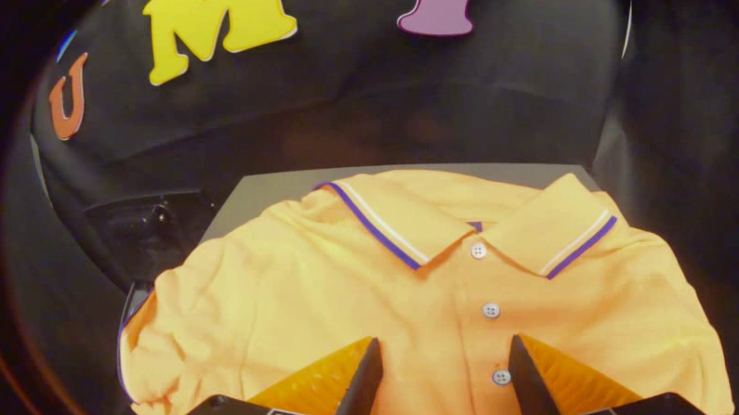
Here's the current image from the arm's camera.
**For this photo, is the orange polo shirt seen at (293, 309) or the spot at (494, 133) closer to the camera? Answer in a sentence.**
Comparing the orange polo shirt seen at (293, 309) and the spot at (494, 133), the smaller distance from the camera belongs to the orange polo shirt seen at (293, 309).

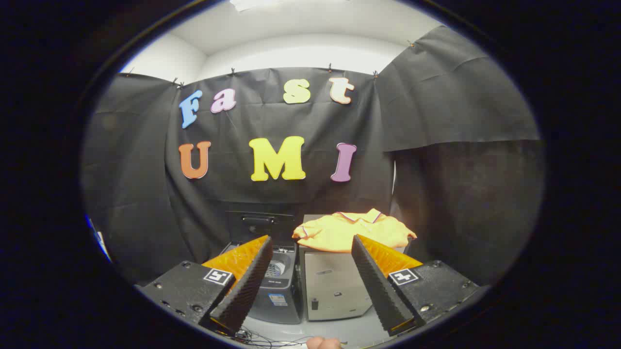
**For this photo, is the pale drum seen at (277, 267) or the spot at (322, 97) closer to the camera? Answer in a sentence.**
Comparing the pale drum seen at (277, 267) and the spot at (322, 97), the smaller distance from the camera belongs to the pale drum seen at (277, 267).

